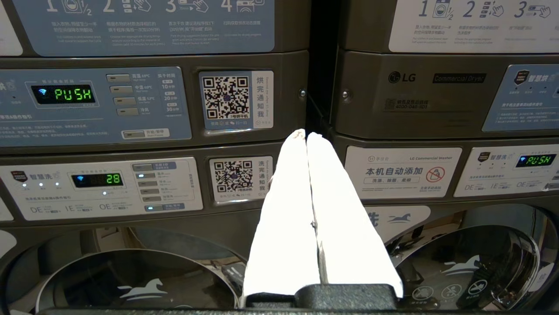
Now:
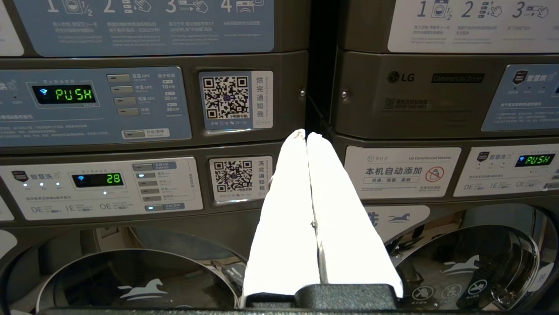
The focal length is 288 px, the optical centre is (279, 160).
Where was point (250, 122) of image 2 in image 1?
[251, 122]
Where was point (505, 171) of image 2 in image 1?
[506, 171]
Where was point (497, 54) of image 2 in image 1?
[499, 54]
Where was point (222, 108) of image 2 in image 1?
[222, 108]
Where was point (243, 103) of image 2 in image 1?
[244, 103]
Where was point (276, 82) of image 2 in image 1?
[277, 82]
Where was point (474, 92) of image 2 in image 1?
[476, 92]
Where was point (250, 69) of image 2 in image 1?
[250, 69]
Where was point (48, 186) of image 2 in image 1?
[48, 186]
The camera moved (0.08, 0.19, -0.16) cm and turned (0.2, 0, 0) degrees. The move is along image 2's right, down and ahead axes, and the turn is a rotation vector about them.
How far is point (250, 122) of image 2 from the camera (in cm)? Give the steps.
Same point in image 1: (251, 122)
Lens distortion: small
With the camera's turn undone = (251, 122) rotated by (-0.2, 0, 0) degrees = (251, 123)
Parallax in x = 251 - 250 = 1 px, too small to triangulate
Depth: about 42.9 cm
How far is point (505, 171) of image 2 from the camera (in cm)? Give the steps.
Same point in image 1: (506, 171)
Lens distortion: small
With the camera's turn undone = (506, 171) rotated by (-0.2, 0, 0) degrees = (506, 172)
Parallax in x = 506 - 505 = 1 px, too small to triangulate
Depth: about 50.8 cm
